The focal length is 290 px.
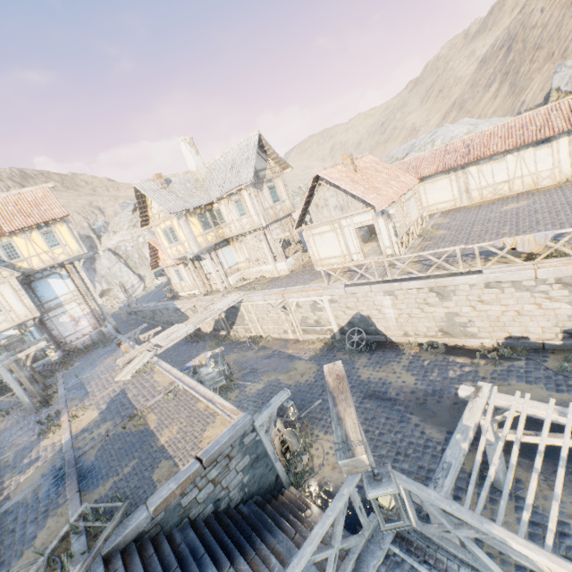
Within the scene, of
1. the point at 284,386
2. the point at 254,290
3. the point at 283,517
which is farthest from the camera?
the point at 254,290

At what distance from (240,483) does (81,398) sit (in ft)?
34.9

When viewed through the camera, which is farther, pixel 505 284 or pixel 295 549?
pixel 505 284

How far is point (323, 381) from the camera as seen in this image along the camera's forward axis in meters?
13.8

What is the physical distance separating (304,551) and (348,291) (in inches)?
469

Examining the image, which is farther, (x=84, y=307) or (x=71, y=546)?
(x=84, y=307)

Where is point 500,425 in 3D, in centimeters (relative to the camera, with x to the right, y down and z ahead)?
(654, 428, 874)

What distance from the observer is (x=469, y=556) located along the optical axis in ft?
12.3

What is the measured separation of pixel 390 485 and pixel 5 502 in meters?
12.2

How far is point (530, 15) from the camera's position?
170 ft

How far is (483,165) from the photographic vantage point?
1947 centimetres

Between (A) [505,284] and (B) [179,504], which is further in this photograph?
(A) [505,284]

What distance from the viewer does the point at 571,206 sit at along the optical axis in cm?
1370

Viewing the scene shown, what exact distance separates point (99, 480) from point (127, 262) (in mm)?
56806

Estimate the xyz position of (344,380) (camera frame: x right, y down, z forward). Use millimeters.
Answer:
(722, 1162, 3525)

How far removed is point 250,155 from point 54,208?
15759mm

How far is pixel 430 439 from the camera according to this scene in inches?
360

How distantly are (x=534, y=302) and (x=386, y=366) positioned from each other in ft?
19.8

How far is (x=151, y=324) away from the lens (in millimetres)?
31547

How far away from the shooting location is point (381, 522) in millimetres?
2811

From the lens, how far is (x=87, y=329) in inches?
918

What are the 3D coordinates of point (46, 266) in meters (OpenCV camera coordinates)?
(-17.79, -1.43, 21.28)

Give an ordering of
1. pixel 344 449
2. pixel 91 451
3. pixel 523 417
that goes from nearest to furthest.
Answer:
pixel 344 449 < pixel 523 417 < pixel 91 451
